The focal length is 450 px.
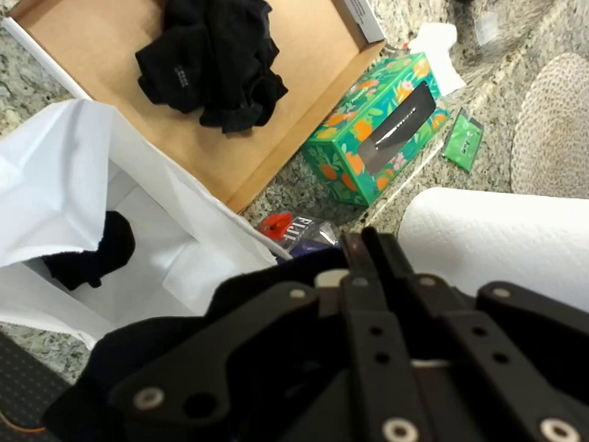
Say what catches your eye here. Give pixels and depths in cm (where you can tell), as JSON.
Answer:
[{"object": "black sock", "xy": [107, 250], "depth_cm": 53.3}, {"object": "bag", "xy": [12, 202]}]

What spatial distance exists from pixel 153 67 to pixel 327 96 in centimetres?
26.6

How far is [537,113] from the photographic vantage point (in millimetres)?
838

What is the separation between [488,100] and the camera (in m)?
0.750

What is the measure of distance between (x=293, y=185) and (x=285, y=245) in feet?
0.427

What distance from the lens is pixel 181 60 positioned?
530 millimetres

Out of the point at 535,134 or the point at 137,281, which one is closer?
the point at 137,281

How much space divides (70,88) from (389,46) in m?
0.500

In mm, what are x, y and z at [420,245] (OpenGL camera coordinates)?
(179, -35, -641)

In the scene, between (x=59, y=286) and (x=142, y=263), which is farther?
(x=142, y=263)

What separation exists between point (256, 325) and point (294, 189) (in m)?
0.589

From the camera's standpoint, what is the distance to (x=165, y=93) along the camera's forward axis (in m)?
0.532

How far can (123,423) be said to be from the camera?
3.07 inches

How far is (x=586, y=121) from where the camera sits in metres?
0.949

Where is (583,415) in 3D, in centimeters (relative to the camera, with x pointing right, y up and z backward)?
(4.9, -3.3, -7.7)

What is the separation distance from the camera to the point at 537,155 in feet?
2.815

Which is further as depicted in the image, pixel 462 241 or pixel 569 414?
pixel 462 241

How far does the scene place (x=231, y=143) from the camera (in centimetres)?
61.6
